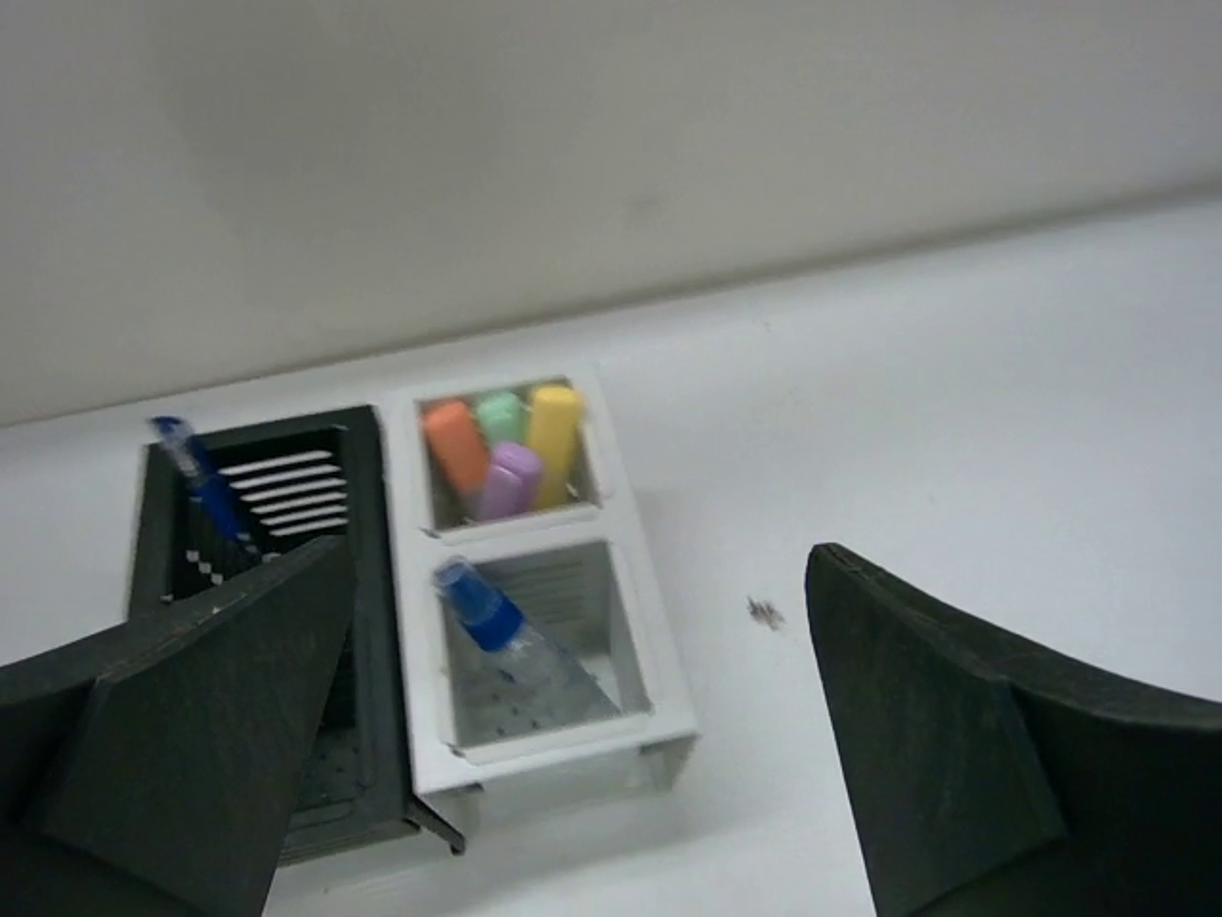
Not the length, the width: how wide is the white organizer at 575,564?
10.5 centimeters wide.
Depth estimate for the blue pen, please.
34.2 centimeters.
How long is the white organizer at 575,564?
21.9 centimeters or so.
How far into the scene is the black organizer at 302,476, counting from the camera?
37.4 centimeters from the camera.
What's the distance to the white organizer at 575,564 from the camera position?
About 33.1 centimeters from the camera.
